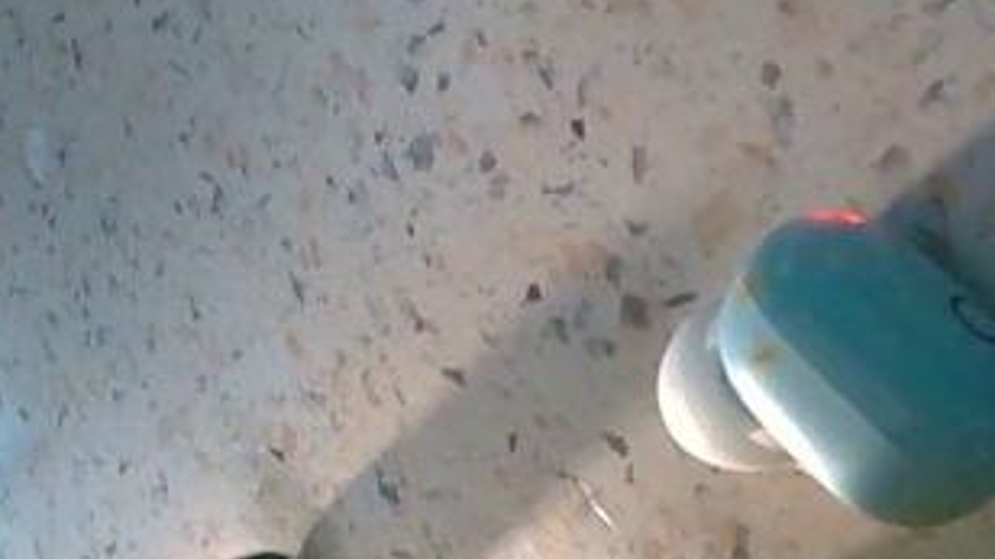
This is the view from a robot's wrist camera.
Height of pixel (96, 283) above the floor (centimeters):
0.0
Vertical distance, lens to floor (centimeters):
7.6
